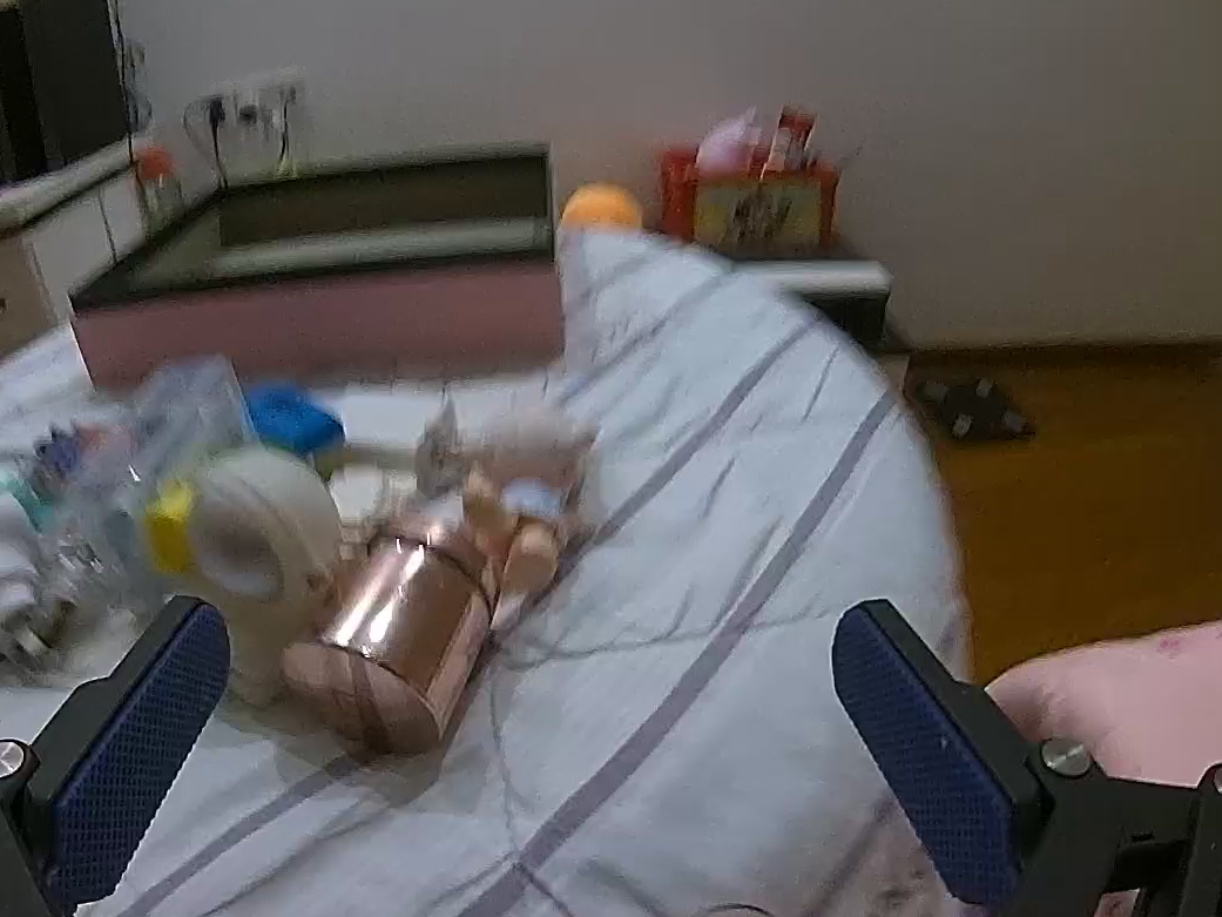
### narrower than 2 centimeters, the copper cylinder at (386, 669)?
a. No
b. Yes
a.

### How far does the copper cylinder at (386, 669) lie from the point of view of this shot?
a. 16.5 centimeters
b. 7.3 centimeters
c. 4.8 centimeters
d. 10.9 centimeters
a.

